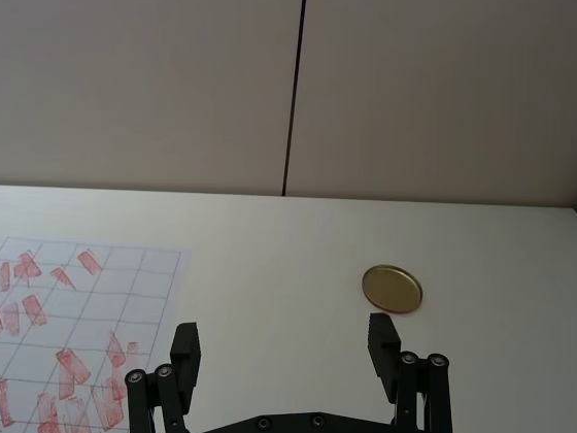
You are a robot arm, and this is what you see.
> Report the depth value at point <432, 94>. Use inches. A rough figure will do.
Around 20 inches.
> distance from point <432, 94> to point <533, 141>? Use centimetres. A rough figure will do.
Around 17 centimetres.
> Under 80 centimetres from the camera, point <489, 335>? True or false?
True.
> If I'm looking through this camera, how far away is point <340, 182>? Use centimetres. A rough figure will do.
Around 57 centimetres.
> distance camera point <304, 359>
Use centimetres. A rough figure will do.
Around 38 centimetres.
